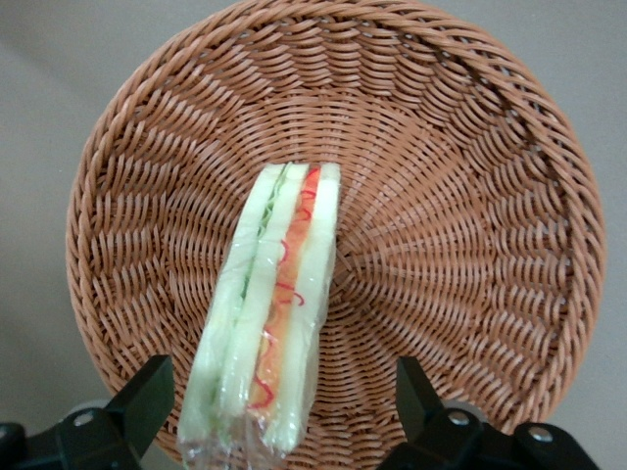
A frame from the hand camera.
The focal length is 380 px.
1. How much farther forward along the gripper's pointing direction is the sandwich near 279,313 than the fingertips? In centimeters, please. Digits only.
0.6
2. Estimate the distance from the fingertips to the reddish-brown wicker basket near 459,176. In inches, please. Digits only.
6.0
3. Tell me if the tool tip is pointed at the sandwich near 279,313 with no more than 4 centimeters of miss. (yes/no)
Yes
